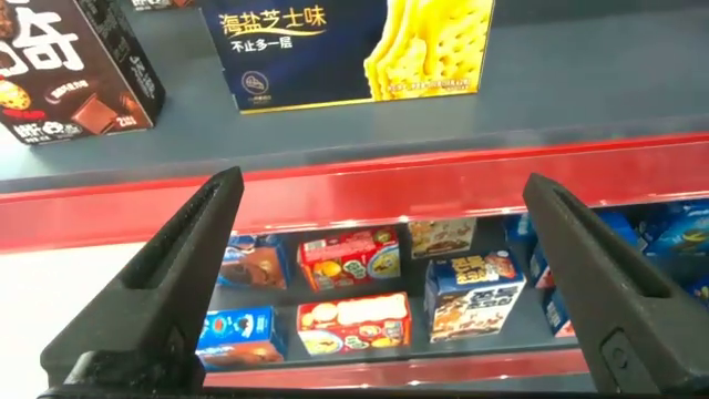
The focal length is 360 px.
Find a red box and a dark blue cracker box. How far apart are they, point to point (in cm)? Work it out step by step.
Red box: pixel (346, 326), depth: about 46.0 cm
Dark blue cracker box: pixel (242, 341), depth: about 46.2 cm
Difference across the image: about 13.5 cm
Depth difference = 46.2 - 46.0 = 0.2 cm
Total distance = sqrt(difference across the image^2 + depth difference^2) = sqrt(13.5^2 + 0.2^2) = 13.5 cm
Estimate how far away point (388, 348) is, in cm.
50.4
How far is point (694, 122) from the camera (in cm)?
21.7
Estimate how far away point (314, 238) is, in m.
0.54
